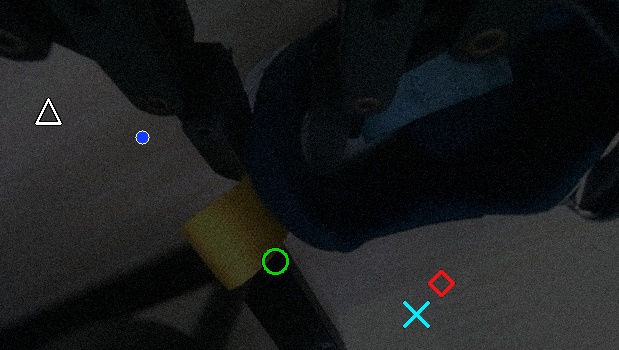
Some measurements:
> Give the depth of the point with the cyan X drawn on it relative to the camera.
Around 8.3 inches
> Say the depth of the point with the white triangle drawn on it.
Around 7.1 inches
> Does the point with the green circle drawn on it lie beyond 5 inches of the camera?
Yes
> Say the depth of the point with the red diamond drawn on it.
Around 7.9 inches
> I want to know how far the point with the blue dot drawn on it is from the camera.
Around 7.1 inches
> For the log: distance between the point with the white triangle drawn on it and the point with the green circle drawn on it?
Around 6.2 inches
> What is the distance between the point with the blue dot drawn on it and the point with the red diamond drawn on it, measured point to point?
Around 8.0 inches
